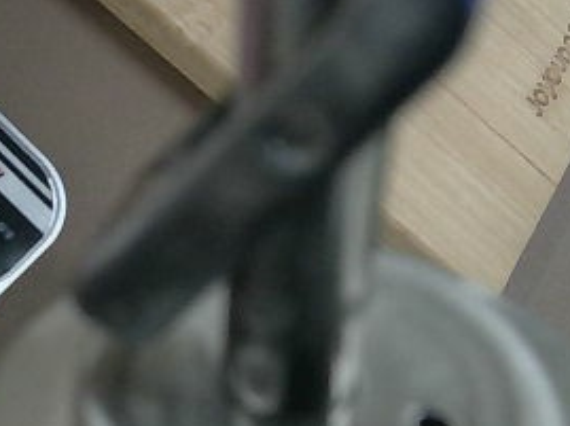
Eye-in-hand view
need distance point [482, 113] to point [49, 416]
(in cm) 27.6 centimetres
Between point [418, 297] and point [128, 276], how far is it? (in cm) 5.1 centimetres
What's the range from the camera to point [168, 117]? (in cm) 33.6 centimetres
How far is point [418, 297] from me, looking through this camera? (in cm) 15.1 centimetres
Give the range difference of point [482, 113] relative to point [128, 276]. (in cm) 26.6 centimetres
For my depth test, please say which of point [49, 416] and point [47, 20] is the farther object. Point [47, 20]
